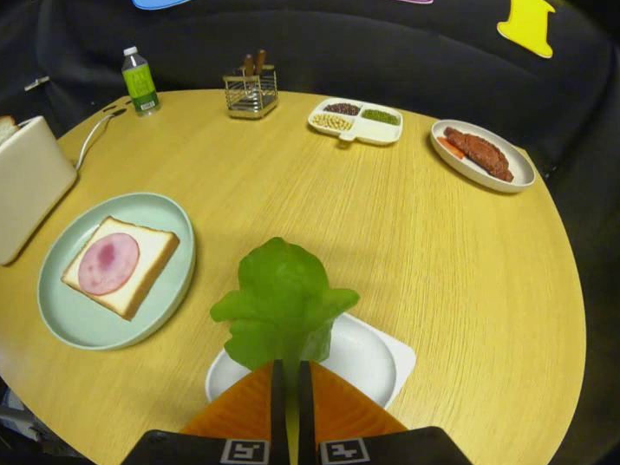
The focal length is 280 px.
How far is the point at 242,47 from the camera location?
1.732ft

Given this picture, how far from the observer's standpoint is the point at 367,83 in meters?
0.559

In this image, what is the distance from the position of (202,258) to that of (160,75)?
717 mm

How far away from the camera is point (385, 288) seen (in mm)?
264

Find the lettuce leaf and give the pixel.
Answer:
(283, 302)

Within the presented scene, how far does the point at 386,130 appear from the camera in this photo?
0.443m

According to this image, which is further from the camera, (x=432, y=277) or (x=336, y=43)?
(x=336, y=43)

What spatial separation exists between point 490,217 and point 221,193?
14.30 inches

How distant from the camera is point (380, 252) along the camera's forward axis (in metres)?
0.293

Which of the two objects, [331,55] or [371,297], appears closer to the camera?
[371,297]

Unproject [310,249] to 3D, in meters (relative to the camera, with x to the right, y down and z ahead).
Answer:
(0.000, 0.020, 0.293)

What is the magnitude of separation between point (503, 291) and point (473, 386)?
0.127 meters

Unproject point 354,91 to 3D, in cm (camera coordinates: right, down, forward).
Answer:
(10.7, -38.0, 58.6)

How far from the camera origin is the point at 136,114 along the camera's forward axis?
0.561 metres

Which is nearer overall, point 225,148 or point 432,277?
point 432,277

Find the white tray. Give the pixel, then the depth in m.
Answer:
[379, 363], 0.202 m

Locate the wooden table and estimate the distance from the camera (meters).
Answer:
(470,276), 0.273 meters

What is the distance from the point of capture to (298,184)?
36.3 centimetres

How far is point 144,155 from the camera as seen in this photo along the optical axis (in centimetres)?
42.4

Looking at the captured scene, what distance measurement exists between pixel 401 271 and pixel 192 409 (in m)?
0.246
